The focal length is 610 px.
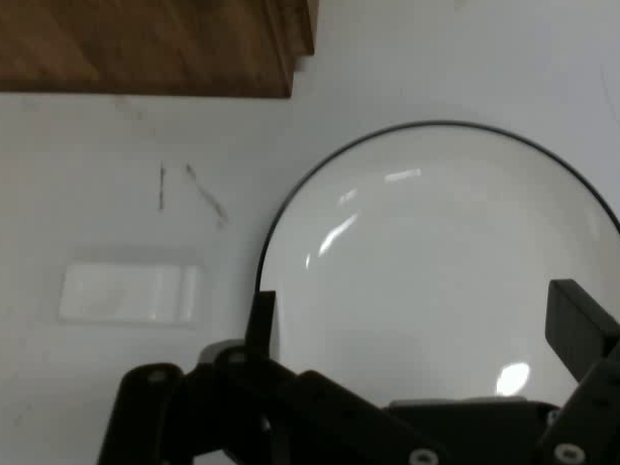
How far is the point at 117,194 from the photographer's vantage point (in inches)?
13.38

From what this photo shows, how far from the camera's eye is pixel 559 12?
35.8 cm

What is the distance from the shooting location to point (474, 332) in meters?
0.300

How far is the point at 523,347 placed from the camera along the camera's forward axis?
0.296 meters

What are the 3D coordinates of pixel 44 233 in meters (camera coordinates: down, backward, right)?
(0.001, -0.335, -0.144)

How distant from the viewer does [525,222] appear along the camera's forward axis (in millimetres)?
311

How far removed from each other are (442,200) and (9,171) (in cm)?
24.2

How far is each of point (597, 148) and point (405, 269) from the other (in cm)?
12.3

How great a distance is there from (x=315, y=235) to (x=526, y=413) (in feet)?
0.669

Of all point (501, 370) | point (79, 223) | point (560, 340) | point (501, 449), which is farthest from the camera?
point (79, 223)

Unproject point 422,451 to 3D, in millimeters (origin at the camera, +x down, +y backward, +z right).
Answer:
(35, -97, 18)

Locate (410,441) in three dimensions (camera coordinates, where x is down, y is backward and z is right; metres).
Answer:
(0.034, -0.099, 0.016)

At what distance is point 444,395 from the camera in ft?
0.958

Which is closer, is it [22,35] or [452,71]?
[22,35]

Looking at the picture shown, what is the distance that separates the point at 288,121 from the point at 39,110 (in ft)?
0.481

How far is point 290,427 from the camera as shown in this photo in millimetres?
113

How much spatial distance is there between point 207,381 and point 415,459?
0.187 ft

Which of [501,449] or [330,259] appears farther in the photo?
[330,259]

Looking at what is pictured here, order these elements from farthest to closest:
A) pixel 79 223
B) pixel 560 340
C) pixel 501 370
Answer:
pixel 79 223 → pixel 501 370 → pixel 560 340

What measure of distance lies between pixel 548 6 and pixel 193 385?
0.325 metres

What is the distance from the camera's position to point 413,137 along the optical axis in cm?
30.9

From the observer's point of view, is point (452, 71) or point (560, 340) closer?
point (560, 340)

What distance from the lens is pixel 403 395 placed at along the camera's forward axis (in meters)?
0.293
